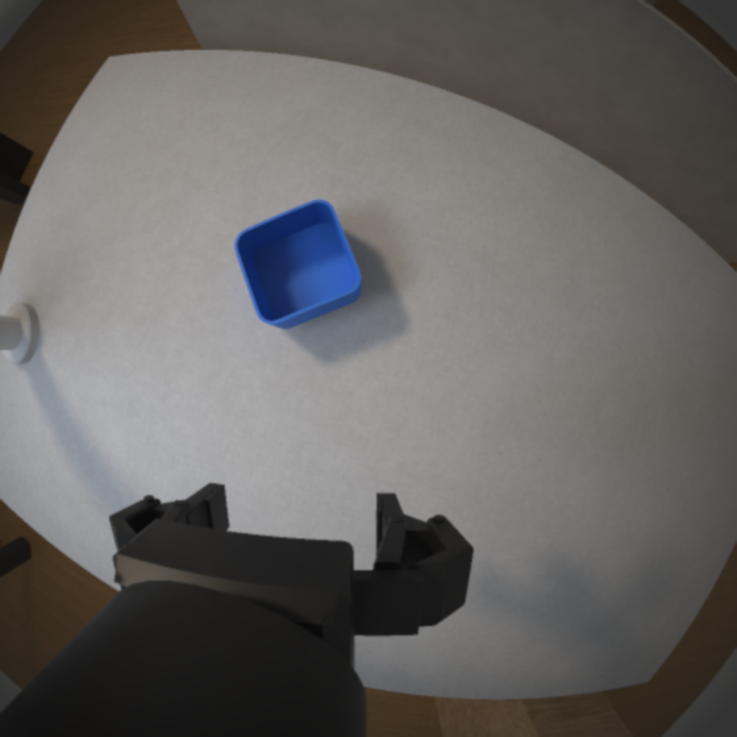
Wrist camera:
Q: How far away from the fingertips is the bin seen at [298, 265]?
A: Approximately 268 mm
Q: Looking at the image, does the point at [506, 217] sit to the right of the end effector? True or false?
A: True
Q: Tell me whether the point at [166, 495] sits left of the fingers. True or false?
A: True
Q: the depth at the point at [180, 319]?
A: Approximately 358 mm
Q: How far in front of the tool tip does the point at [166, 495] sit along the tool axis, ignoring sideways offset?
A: Approximately 204 mm
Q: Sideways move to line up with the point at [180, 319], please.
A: 177 mm to the left
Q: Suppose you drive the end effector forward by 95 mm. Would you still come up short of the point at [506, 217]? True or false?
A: True
